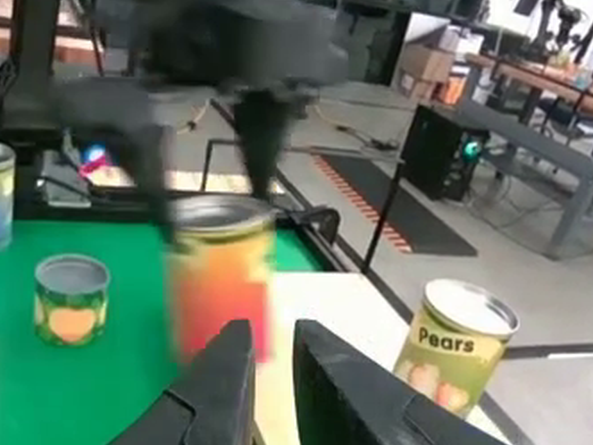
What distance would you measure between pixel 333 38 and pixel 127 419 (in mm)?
312

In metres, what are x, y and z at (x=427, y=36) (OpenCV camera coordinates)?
(1.157, -1.663, 5.489)

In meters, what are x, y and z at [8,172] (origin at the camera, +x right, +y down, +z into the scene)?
(-0.294, -0.051, 0.567)

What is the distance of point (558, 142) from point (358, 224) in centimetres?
127.8

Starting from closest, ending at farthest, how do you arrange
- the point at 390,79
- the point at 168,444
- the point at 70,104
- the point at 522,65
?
1. the point at 168,444
2. the point at 70,104
3. the point at 522,65
4. the point at 390,79

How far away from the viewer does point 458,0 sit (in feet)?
16.43

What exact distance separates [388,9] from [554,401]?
375.9 cm

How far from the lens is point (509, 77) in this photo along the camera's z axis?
3552mm

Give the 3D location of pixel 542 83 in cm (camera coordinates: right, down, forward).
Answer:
(132.7, -75.6, 338.6)

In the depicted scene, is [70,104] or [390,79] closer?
[70,104]

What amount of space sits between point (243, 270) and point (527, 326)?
8.079 ft

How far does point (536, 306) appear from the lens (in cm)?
275.6

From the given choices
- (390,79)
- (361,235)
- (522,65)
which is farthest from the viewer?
(390,79)

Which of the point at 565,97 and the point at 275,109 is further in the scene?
the point at 565,97

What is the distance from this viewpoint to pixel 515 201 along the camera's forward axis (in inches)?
153.94

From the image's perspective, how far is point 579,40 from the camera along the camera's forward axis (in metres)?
3.94

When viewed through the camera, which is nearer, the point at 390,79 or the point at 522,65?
the point at 522,65

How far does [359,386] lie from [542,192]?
4148mm

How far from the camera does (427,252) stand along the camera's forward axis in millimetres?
3028

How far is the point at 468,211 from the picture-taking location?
148.18 inches

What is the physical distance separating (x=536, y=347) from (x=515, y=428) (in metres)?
0.59

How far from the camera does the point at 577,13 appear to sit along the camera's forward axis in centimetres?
379.7

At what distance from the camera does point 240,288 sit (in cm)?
34.2
